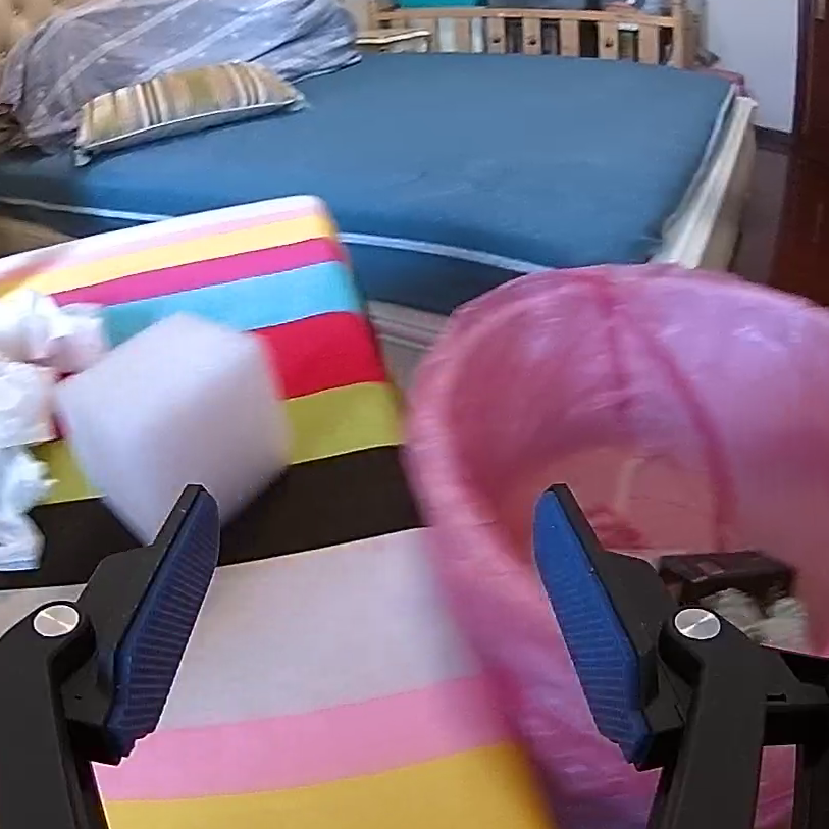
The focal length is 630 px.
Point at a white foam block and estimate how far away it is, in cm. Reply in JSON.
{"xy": [184, 404], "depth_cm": 19.1}
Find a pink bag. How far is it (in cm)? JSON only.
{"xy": [700, 409], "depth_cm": 31.0}
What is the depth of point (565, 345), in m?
0.30
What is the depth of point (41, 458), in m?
0.26
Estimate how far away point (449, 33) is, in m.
3.17
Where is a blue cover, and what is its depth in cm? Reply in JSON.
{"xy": [461, 174], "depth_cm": 91.7}
